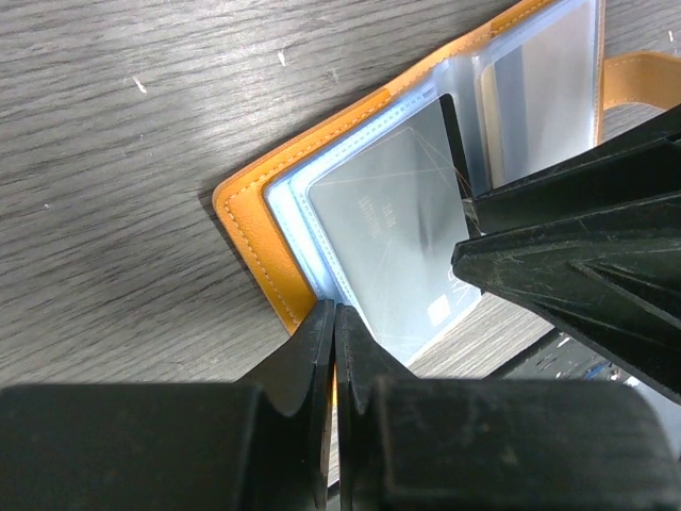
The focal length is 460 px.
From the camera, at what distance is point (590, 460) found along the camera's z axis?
0.030 metres

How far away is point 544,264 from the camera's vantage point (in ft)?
0.430

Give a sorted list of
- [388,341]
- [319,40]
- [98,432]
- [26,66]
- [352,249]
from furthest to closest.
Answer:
[388,341] > [352,249] > [319,40] > [26,66] > [98,432]

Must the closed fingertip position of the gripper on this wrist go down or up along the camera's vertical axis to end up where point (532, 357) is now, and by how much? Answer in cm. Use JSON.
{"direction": "down", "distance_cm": 3.9}

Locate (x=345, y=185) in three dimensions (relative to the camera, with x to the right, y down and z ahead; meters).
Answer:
(0.001, -0.020, 0.130)

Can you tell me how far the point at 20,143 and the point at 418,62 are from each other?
0.344ft

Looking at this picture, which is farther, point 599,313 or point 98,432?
point 599,313

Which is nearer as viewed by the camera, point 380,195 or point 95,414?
point 95,414

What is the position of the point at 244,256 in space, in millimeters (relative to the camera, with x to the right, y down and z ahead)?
(-26, 0, 127)

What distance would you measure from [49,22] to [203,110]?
0.110 ft

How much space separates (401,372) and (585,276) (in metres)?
0.071

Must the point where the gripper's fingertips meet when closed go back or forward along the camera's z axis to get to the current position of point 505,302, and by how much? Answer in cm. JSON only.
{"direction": "forward", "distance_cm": 7.1}

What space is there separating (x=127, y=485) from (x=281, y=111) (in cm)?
10.5

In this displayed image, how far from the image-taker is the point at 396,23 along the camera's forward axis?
12.8 cm

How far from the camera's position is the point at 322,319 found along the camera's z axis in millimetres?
125

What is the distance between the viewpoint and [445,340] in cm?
20.5

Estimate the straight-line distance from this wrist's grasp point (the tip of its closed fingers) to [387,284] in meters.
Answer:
0.021

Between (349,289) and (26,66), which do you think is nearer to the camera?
(26,66)

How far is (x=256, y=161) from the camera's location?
120mm

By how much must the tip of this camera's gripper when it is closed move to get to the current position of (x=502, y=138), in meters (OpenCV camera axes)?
(0.058, -0.058, 0.007)

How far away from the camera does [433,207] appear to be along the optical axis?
151mm

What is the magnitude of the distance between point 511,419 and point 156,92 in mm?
100

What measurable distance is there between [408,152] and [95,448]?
121 mm

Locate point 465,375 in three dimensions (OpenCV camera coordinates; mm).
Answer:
(62, 59, 227)

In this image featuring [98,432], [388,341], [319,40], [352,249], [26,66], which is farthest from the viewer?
[388,341]

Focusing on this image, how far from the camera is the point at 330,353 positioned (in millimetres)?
103

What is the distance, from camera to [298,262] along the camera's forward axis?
0.436 ft
